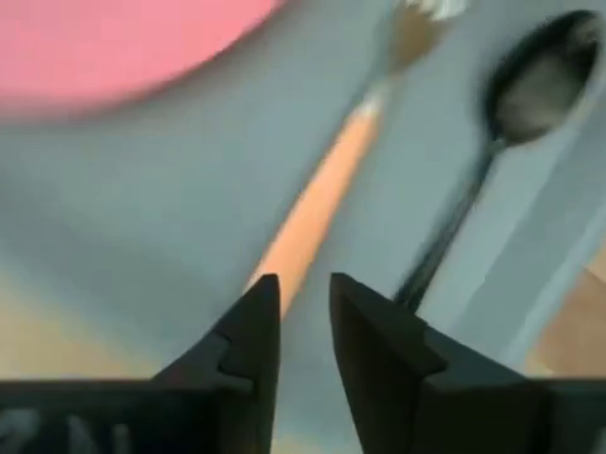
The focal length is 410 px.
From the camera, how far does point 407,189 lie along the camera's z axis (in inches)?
6.40

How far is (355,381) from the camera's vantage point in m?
0.09

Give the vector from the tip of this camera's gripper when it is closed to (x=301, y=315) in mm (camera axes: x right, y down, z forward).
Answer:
(0, 16, 50)

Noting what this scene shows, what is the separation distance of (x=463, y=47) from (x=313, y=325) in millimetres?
121

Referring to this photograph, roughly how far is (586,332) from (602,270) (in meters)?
0.03

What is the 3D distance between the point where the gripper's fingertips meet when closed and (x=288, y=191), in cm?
5.7

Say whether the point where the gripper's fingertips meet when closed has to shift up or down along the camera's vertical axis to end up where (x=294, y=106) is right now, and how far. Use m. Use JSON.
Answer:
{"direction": "up", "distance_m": 0.064}

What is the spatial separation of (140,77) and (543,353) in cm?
19.2

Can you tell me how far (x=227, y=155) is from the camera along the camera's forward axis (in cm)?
15.2

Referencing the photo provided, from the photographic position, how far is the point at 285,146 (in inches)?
6.10

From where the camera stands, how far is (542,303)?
168mm

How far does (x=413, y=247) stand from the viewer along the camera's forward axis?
0.16 m

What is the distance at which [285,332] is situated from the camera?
15.9 cm

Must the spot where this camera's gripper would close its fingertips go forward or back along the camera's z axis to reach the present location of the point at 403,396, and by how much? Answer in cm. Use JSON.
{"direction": "back", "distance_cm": 4.2}

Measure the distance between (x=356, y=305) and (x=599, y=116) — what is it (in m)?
0.14

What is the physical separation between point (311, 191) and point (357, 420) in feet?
0.29

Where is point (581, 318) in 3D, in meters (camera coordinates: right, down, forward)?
(0.114, 0.038, 0.180)

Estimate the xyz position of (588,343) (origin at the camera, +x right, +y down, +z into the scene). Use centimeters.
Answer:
(11.7, 4.8, 18.1)

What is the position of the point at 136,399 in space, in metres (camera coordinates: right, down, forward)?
(-0.014, 0.014, 0.032)

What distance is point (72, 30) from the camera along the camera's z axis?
0.445 ft

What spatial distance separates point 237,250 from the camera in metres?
0.15

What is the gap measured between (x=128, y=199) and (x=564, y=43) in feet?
0.55
